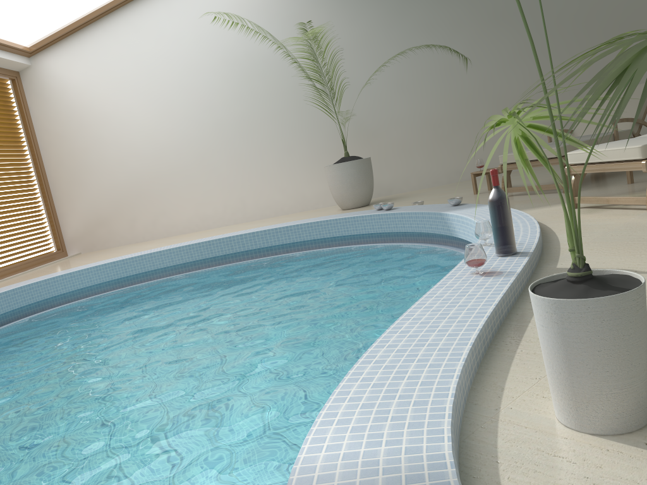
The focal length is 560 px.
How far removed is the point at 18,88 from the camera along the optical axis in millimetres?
8742

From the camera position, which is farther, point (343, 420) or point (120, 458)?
point (120, 458)

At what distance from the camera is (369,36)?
8.34m

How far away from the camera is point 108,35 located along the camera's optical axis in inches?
340

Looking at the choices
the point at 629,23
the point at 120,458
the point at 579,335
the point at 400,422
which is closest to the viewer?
the point at 579,335

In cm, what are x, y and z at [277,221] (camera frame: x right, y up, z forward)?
(-65, 29, 796)

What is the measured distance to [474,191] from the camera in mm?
6490

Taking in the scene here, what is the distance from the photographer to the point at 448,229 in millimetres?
4866

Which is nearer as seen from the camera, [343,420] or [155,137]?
[343,420]

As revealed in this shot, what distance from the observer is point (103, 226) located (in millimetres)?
9126

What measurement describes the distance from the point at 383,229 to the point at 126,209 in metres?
5.02

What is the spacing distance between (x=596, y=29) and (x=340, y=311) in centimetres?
683

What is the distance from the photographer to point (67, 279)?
604 cm

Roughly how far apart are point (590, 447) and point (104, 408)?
229 centimetres

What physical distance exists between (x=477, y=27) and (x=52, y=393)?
7.48 m

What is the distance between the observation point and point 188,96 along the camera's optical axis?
28.5 feet

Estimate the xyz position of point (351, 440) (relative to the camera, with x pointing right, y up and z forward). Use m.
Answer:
(0.06, -0.46, 1.29)

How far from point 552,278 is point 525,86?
7668mm

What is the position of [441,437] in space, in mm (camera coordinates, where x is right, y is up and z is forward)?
(260, -427, 1228)

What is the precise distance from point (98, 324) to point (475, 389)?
3898 mm

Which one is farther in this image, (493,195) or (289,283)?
(289,283)

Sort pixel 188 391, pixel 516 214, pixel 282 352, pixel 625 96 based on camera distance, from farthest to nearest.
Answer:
pixel 516 214 > pixel 282 352 > pixel 188 391 > pixel 625 96

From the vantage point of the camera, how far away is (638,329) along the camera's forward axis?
3.97 feet
